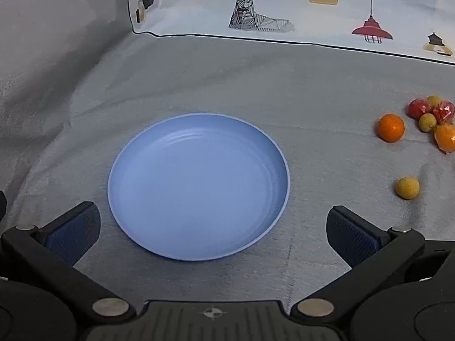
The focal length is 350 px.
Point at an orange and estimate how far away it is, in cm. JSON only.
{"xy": [389, 127], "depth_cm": 40.7}
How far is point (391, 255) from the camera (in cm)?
7.3
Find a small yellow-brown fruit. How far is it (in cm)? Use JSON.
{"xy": [407, 187], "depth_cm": 34.5}
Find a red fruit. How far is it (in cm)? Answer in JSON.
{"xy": [418, 108], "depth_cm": 42.9}
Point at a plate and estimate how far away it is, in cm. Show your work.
Position in the image: (200, 186)
Opposite edges: (108, 187), (289, 187)
Size in the image = 289 - 108 = 181 px
Actual size ≈ 19.7 cm
Distance from the camera = focal length · actual size / size in the image = 350 · 19.7 / 181 = 38.1 cm
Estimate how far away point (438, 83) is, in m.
0.485
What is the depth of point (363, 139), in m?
0.421
